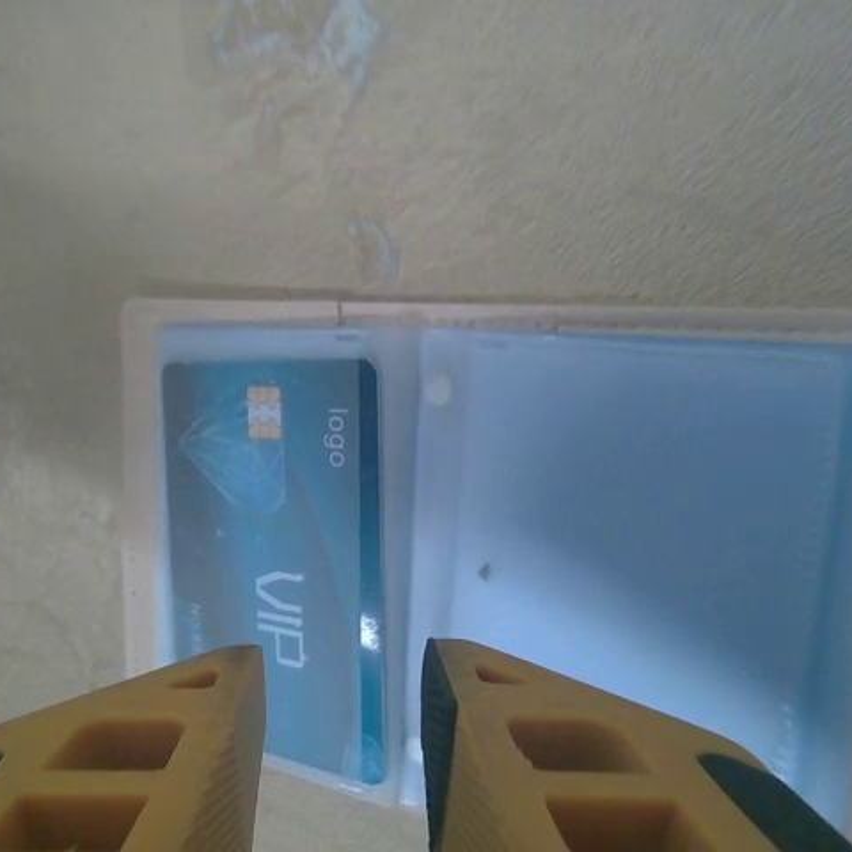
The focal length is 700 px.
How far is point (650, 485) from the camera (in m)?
0.112
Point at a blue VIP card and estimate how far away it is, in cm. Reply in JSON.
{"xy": [270, 451], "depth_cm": 15.2}
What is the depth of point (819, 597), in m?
0.102
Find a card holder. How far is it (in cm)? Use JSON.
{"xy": [638, 506], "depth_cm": 11.3}
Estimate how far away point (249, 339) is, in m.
0.154
